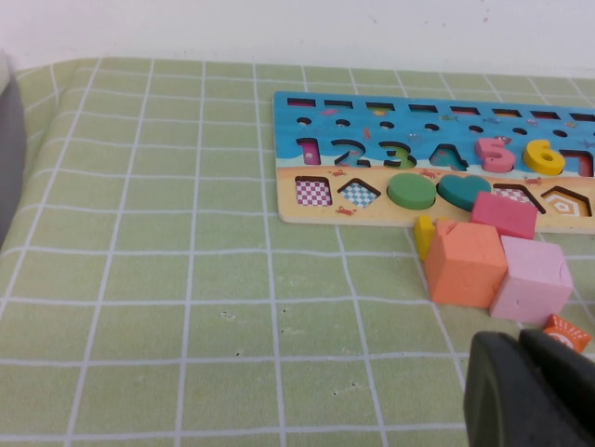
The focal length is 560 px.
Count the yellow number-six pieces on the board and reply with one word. One
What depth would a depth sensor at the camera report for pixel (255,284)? 302 mm
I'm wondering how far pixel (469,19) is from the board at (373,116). 168 mm
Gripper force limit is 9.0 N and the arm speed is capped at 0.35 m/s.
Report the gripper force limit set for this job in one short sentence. The gripper force limit is 9.0 N.
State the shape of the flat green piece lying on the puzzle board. Round, like a disc.
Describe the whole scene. A wooden puzzle board with a blue upper section and number-shaped cutouts lies on a pale green tiled surface. Several colourful blocks sit in front of it, and a few loose pieces rest on top. A dark object, probably part of the gripper, shows at the lower right.
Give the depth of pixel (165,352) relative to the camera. 263 mm
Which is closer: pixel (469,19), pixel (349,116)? Pixel (349,116)
